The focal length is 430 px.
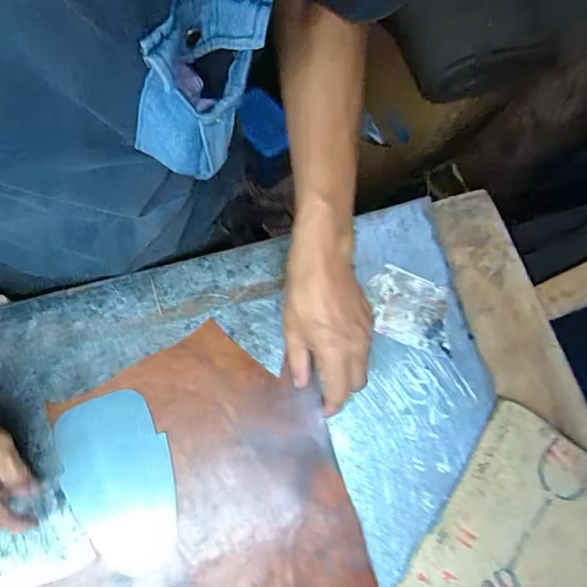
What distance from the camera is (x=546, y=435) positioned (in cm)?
43.8

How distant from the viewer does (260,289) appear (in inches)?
17.72

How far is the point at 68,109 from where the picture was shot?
240mm

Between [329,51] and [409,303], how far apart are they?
24.4 cm

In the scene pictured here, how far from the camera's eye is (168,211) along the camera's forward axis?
353 mm

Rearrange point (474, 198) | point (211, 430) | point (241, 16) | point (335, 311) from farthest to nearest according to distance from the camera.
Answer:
point (474, 198) > point (211, 430) > point (335, 311) > point (241, 16)

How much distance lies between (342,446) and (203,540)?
0.525 ft

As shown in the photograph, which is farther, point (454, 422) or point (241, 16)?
point (454, 422)

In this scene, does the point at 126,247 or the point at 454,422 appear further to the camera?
the point at 454,422

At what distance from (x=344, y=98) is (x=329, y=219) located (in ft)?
0.294

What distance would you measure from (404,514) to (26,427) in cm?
37.5

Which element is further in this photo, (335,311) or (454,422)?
(454,422)

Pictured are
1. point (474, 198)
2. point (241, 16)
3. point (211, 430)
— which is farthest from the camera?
point (474, 198)

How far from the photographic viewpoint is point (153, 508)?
370 millimetres

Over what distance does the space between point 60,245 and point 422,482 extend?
1.312 feet

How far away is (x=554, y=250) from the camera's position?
0.478 m

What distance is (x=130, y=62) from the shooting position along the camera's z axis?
0.704ft

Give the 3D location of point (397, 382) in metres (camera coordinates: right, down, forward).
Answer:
(0.101, 0.092, 0.441)

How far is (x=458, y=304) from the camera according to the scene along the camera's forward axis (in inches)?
18.53

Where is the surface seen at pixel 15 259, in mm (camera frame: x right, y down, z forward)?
(-260, -32, 371)

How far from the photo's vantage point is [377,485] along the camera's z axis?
410mm

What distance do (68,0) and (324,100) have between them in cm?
21.1

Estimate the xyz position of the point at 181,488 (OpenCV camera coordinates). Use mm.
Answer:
(-108, 187, 379)
